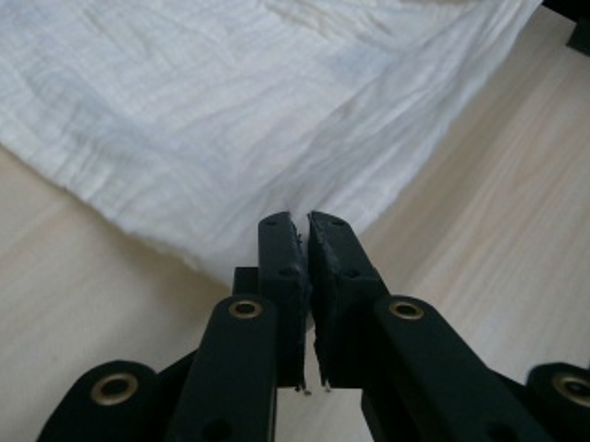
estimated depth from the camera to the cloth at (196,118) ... 218 millimeters
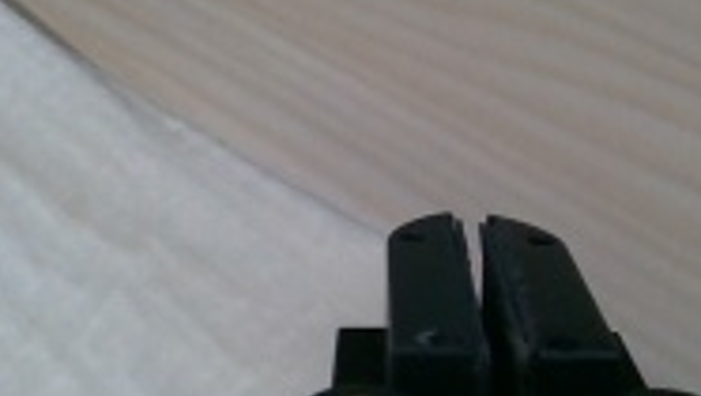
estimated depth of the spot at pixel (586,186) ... 169 millimeters
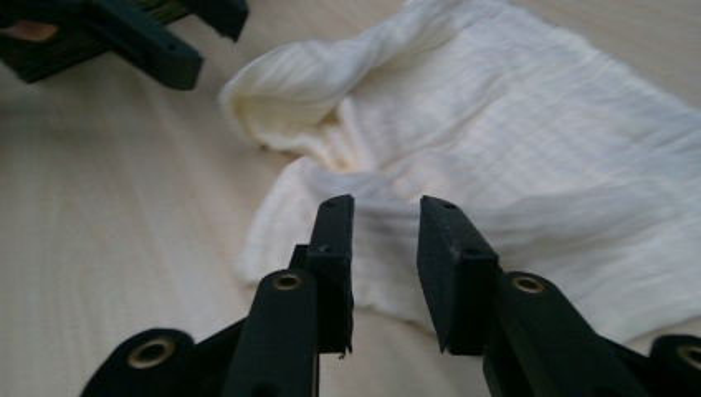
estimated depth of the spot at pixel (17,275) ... 185 millimeters
